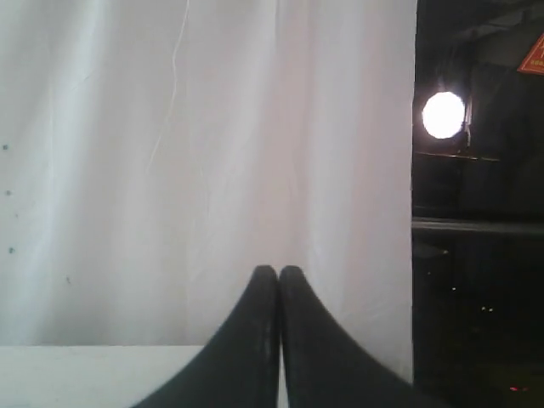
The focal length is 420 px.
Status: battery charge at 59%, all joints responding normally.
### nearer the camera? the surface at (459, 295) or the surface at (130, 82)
surface at (130, 82)

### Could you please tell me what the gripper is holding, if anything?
Nothing

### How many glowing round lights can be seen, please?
One

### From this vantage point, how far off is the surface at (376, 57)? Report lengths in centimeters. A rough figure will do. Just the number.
80

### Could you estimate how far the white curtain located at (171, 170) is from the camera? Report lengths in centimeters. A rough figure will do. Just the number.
76

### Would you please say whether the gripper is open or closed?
Nearly closed

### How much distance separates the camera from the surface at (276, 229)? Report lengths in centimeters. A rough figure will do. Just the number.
79

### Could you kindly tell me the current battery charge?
The battery charge is 59%.

